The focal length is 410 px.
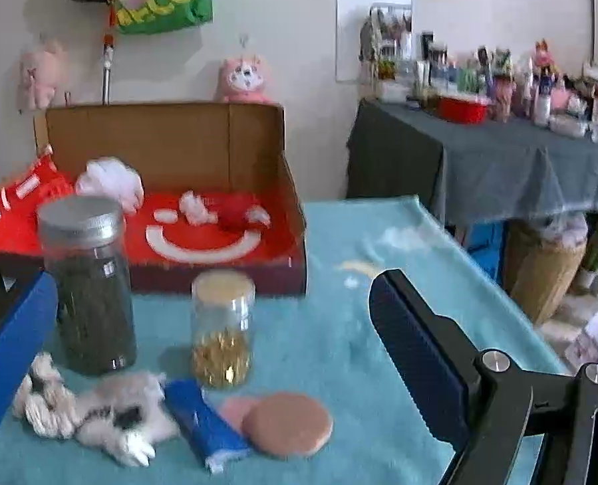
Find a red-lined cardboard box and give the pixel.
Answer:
[298,228]

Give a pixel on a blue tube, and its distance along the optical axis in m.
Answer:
(205, 424), 0.231 m

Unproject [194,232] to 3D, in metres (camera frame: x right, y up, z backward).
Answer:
(-0.125, 0.011, -0.486)

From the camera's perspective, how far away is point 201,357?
10.61 inches

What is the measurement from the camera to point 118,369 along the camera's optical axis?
275 mm

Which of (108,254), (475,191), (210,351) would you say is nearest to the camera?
(108,254)

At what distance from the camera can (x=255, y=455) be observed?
23.1 centimetres

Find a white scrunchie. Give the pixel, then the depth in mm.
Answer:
(45, 397), 215 mm

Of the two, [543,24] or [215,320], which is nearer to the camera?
[215,320]

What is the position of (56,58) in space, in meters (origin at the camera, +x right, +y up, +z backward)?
(-0.849, 0.634, -1.159)

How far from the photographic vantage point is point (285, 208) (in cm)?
50.4

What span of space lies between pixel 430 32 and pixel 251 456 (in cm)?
153.1

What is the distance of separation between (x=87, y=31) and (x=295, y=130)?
2.811 feet

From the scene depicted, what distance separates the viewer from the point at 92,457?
20.6cm

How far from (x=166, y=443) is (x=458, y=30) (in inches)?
63.79

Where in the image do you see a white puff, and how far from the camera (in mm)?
(112, 178), 481 mm

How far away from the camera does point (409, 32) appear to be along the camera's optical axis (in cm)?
134.4

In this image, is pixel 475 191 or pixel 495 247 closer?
pixel 475 191

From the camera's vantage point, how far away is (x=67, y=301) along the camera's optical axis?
234 millimetres

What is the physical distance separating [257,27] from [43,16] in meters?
0.816

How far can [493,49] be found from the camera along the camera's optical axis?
4.267 feet

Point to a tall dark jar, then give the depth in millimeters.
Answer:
[88, 284], 233 millimeters
